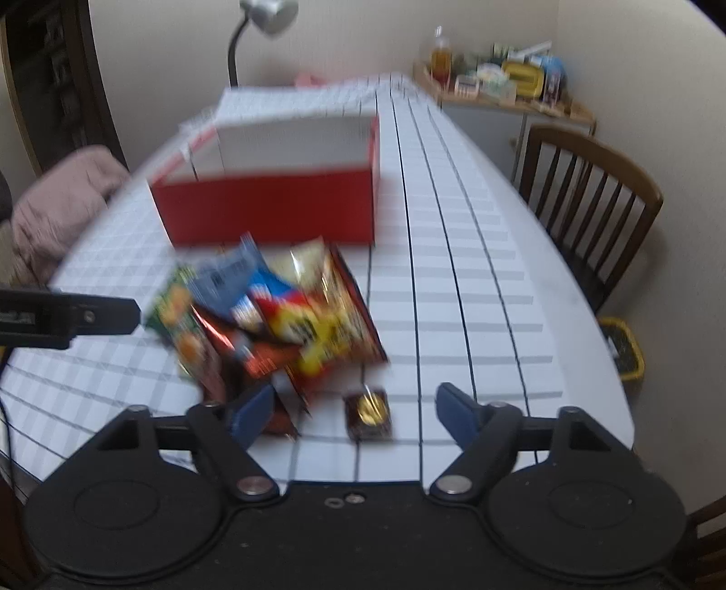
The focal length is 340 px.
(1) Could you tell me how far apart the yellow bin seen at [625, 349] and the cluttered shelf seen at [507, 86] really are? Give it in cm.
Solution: 91.4 cm.
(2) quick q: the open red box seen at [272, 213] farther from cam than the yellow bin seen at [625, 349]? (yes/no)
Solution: No.
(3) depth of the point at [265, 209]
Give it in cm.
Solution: 36.5 cm.
